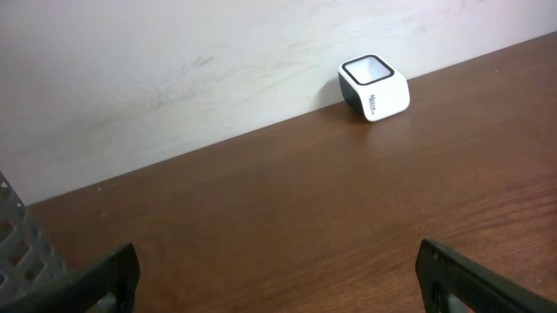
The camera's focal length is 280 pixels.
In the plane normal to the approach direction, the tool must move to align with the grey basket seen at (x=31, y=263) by 9 in left and 5 in down.
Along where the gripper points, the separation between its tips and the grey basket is 4 in.
